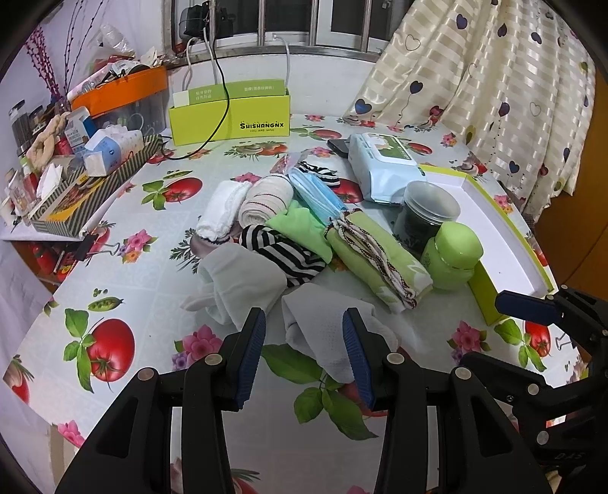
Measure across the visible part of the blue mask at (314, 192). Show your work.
Physical size ≈ 3.1 cm
Edges: (305, 202), (324, 184)
Size in pixels = √((324 − 305)² + (202 − 184)²) = 26 px
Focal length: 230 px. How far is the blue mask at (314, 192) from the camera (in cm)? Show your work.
Distance = focal length × physical size ÷ size in pixels = 230 × 3.1 ÷ 26 = 27.4 cm
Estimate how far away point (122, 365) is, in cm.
14.5
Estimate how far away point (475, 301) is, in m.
0.207
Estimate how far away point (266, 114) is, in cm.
42.4
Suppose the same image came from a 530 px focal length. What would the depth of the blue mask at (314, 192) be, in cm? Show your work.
Distance = focal length × physical size ÷ size in pixels = 530 × 3.1 ÷ 26 = 63.2 cm
